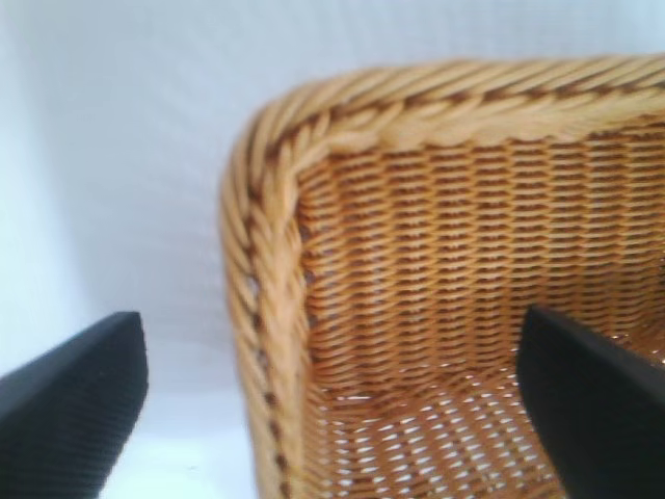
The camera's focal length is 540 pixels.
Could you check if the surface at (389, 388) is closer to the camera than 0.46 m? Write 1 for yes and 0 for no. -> 1
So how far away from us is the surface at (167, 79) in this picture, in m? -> 0.201 m.
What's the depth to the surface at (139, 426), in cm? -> 24.3 cm.
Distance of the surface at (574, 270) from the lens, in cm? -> 26.3 cm.
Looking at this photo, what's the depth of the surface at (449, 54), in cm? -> 22.8 cm.
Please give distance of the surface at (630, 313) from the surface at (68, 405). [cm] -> 27.2 cm.
